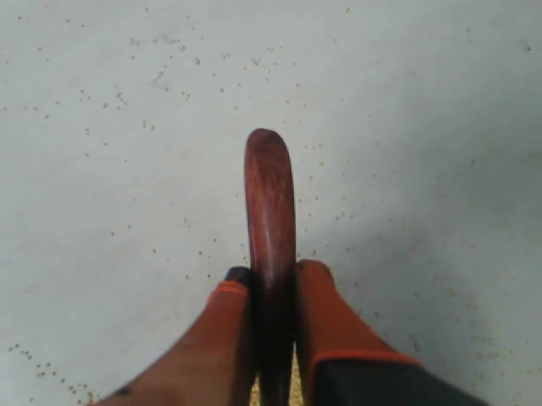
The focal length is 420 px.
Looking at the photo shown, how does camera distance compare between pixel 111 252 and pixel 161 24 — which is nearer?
pixel 111 252

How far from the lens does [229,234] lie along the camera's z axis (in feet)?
0.69

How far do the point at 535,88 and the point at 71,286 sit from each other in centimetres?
27.0

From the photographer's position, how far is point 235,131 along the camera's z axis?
0.715ft

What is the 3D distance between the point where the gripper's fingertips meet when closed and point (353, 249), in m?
0.10

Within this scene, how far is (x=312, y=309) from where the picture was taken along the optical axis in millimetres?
91

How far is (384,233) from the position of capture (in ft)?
0.71

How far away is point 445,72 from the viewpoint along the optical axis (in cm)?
23.7

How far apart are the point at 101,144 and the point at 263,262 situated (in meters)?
0.14

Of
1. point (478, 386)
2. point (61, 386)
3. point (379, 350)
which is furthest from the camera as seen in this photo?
point (478, 386)

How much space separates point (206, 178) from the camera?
0.21 meters

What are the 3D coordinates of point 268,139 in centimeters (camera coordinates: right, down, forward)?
(0.0, -1.2, 10.8)

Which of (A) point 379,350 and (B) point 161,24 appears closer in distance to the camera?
(A) point 379,350

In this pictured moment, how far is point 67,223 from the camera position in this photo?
20.1cm

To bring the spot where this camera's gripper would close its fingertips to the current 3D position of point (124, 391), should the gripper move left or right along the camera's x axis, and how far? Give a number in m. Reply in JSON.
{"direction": "left", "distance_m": 0.024}

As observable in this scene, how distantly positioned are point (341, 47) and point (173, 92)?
0.10 meters

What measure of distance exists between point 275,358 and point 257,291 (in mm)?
18

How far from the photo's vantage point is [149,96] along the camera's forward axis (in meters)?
0.22

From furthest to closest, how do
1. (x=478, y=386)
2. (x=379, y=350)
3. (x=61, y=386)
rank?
(x=478, y=386) > (x=61, y=386) > (x=379, y=350)

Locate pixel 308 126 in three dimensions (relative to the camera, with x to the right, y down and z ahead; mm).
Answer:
(21, -32, 223)

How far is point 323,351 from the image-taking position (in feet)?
0.25

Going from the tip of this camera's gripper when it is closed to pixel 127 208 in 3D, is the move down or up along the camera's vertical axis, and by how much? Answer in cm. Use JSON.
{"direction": "up", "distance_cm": 2.2}

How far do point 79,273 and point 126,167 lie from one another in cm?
5.5

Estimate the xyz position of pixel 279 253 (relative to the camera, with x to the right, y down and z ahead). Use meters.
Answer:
(0.002, 0.017, 0.103)

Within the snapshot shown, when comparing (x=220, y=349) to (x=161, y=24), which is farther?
(x=161, y=24)

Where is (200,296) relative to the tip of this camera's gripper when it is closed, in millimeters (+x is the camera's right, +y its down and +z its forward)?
(-35, 20, 82)

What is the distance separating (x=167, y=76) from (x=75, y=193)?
0.245 ft
